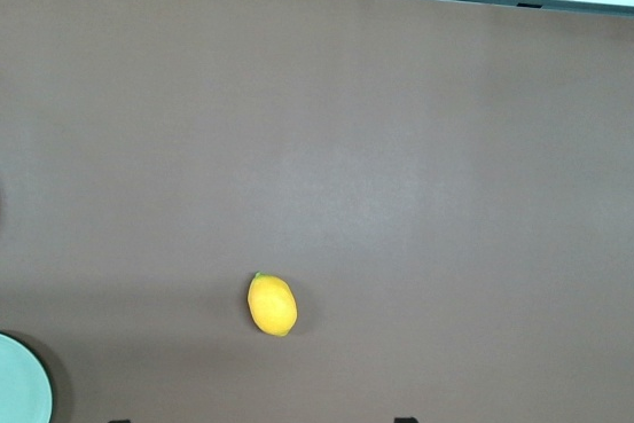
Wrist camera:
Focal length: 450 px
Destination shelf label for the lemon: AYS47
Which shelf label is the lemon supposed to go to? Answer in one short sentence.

The lemon should go to the shelf labelled AYS47.

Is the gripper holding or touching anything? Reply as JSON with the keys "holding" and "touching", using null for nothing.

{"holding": null, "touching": null}

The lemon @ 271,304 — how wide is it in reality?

The lemon @ 271,304 is roughly 64 millimetres across.

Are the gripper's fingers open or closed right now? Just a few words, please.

Open, fingers wide apart.

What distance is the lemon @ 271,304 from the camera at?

The camera's distance to the lemon @ 271,304 comes out to 576 millimetres.

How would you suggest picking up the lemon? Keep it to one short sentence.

Grip it gently around its middle so it doesn't roll or get squashed.

